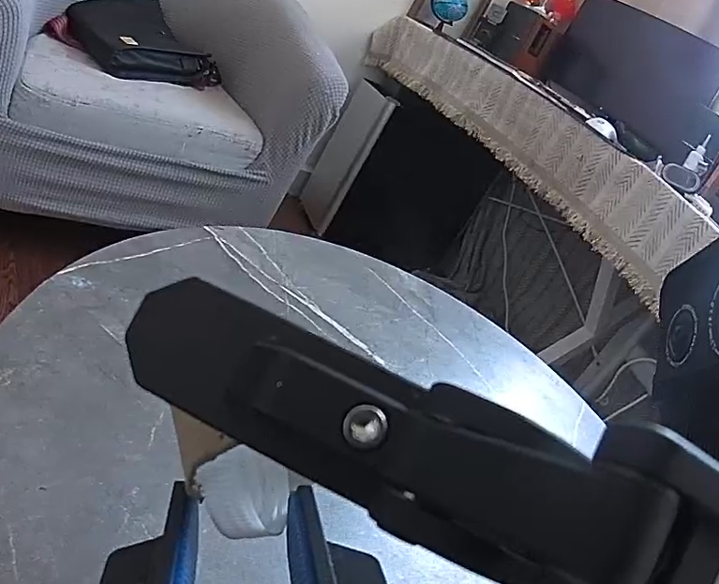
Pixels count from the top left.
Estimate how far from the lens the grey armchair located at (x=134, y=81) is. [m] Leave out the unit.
1.019
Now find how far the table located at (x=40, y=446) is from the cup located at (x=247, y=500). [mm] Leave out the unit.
117
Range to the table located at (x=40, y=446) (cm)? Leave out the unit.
17.8
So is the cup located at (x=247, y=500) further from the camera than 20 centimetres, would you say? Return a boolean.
False
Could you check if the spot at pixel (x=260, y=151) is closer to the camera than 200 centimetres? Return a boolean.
True
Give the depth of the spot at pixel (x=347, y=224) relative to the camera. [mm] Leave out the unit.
1707
